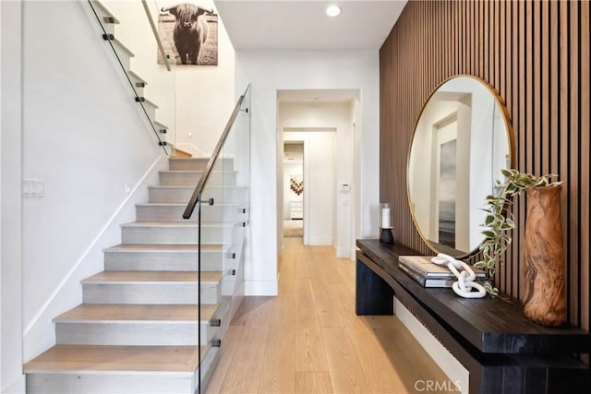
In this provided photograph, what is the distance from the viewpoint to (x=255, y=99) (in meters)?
3.48

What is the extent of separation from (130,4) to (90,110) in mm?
1555

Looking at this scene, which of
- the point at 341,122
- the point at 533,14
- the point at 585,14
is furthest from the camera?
the point at 341,122

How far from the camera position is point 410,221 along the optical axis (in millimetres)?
2574

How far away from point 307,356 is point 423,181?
1.62m

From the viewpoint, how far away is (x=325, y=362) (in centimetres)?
212

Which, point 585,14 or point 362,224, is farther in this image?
point 362,224

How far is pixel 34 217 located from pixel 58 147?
54 centimetres

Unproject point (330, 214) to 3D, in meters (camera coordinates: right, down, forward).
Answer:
(0.78, 0.40, 6.57)

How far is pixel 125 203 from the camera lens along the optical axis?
2979 millimetres

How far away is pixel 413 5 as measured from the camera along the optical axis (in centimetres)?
251

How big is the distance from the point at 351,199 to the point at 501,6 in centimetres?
414

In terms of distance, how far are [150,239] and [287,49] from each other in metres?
2.60

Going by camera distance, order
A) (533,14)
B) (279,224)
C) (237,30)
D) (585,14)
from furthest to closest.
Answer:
(279,224) > (237,30) > (533,14) > (585,14)

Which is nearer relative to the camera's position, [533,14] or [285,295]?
[533,14]

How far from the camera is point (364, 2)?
2584 millimetres

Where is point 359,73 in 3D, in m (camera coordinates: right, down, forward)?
(0.76, -1.47, 3.47)

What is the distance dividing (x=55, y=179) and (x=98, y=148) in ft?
1.93

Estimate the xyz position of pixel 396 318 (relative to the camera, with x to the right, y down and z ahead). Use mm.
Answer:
(986, 1189, 2838)

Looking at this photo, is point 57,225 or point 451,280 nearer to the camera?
point 451,280

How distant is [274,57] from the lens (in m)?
3.46

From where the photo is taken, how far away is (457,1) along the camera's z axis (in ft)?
6.19

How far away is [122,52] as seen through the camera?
2.98m
